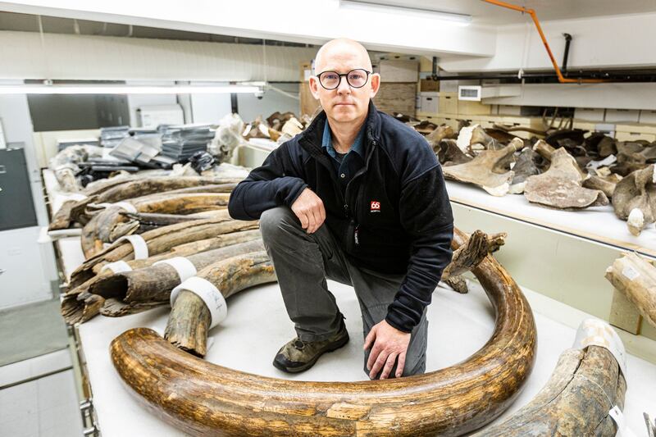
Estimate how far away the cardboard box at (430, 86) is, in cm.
595.7
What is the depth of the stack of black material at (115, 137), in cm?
607.4
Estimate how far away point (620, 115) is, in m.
4.438
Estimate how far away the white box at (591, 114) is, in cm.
471.5
